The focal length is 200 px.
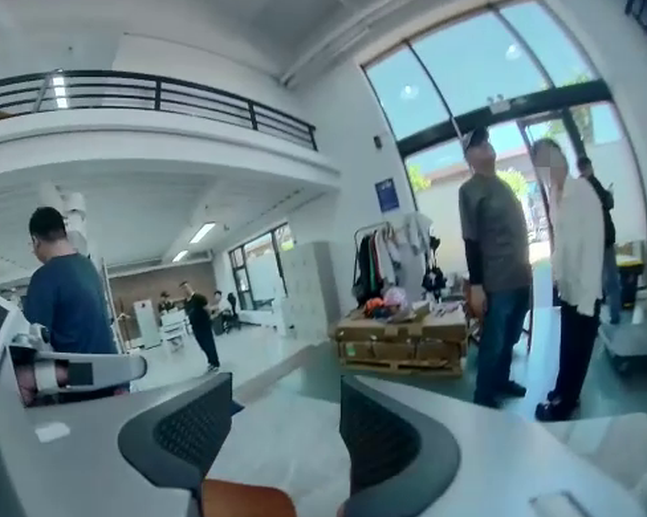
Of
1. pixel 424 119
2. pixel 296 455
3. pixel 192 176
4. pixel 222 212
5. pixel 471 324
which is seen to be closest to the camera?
pixel 296 455

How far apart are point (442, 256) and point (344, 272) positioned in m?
1.578

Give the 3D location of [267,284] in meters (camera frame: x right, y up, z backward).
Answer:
(-1.536, -0.700, -5.300)

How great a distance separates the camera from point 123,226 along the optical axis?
2424mm

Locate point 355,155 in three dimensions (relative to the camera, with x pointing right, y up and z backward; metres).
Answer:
(0.547, 1.641, -3.109)

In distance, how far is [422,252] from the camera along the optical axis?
2.418 metres

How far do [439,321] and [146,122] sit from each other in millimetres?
2982

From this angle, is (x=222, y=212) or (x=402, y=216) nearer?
(x=402, y=216)

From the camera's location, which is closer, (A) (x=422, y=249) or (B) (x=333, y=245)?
(A) (x=422, y=249)

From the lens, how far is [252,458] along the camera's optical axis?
0.332 metres

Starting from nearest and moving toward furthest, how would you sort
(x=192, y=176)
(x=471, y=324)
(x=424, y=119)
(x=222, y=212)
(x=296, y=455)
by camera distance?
(x=296, y=455) → (x=471, y=324) → (x=192, y=176) → (x=424, y=119) → (x=222, y=212)

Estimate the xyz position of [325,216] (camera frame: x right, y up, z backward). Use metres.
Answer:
(0.043, 0.747, -3.598)

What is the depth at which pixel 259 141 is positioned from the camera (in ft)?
6.633

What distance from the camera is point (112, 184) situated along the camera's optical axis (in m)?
1.486

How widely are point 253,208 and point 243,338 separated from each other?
302.6 cm

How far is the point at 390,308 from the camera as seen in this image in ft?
6.848

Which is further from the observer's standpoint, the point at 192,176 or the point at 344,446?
the point at 192,176

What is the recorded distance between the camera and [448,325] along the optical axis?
1.515 metres

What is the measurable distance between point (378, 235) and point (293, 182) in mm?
1329

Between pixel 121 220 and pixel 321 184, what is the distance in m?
3.258

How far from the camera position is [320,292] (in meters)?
3.320

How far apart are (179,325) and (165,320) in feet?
1.244

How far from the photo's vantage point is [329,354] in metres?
2.638
